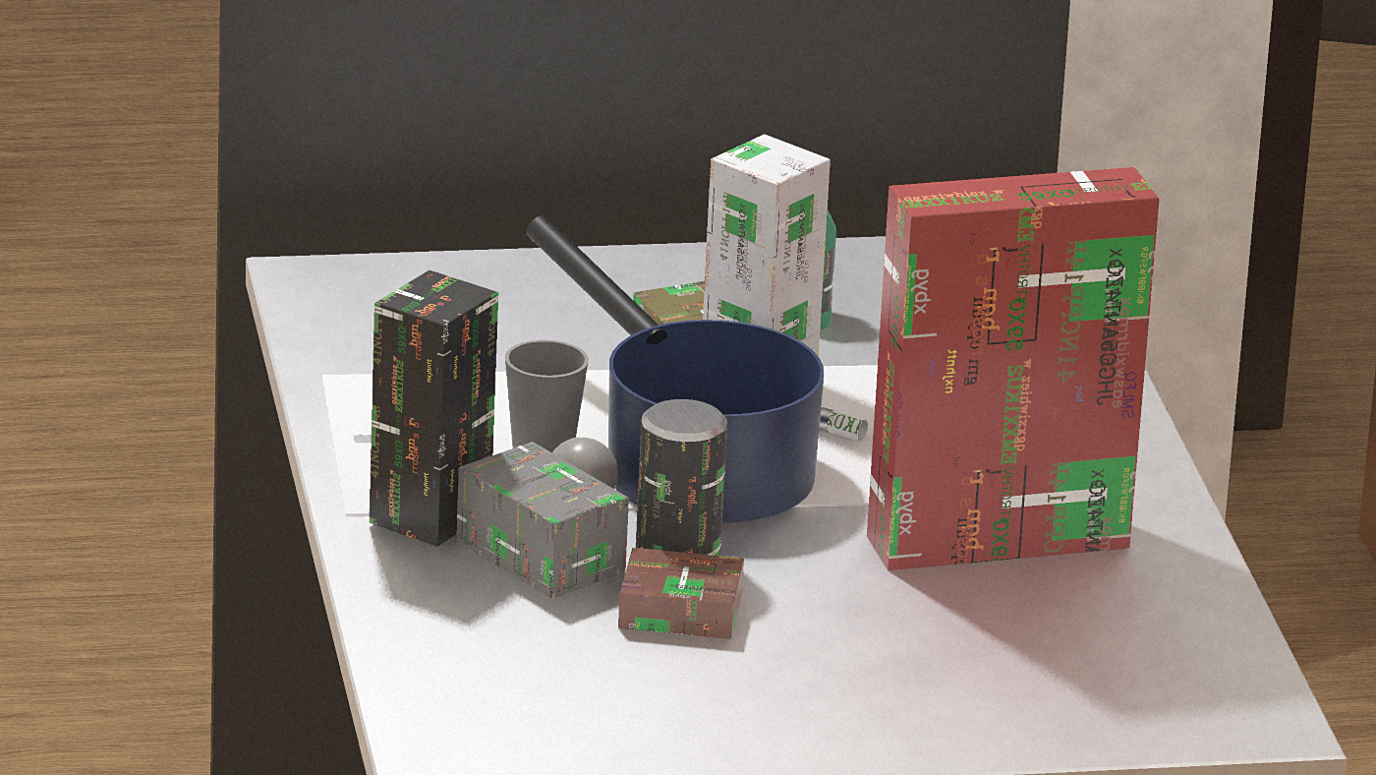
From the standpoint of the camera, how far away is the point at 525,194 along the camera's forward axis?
5.573 meters

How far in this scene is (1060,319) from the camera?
491.5 cm

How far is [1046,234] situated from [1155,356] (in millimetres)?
1395

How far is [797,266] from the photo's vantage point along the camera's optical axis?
5174mm

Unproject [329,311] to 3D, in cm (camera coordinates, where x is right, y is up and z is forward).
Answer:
(-29.8, 6.3, 534.0)

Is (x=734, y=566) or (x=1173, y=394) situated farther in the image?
(x=1173, y=394)

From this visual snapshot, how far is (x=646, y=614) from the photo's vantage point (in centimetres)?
486.5

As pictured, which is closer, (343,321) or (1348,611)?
(343,321)

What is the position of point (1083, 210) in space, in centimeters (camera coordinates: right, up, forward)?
(30.1, 13.4, 487.7)

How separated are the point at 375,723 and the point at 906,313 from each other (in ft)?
1.708

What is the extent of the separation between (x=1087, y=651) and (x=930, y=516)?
178 mm

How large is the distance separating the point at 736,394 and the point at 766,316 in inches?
2.70

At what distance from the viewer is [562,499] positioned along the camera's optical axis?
491.7 cm

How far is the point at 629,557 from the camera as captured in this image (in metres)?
4.976

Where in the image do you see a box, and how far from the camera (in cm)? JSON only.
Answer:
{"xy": [768, 238], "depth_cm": 513.9}

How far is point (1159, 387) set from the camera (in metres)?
6.275

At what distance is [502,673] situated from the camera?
480.3 centimetres

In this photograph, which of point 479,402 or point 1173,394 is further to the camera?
point 1173,394
